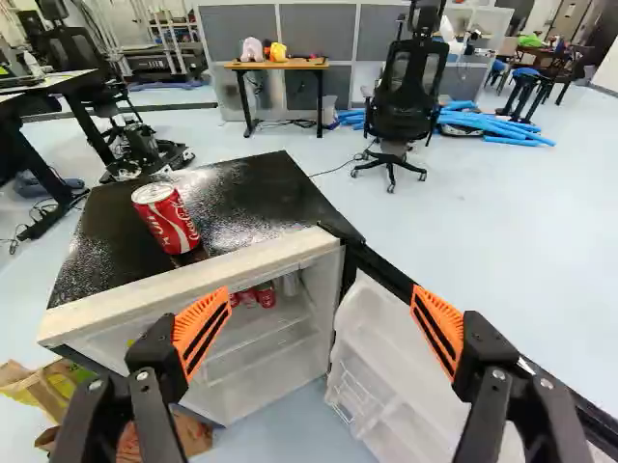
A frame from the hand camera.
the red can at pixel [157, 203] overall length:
4 in
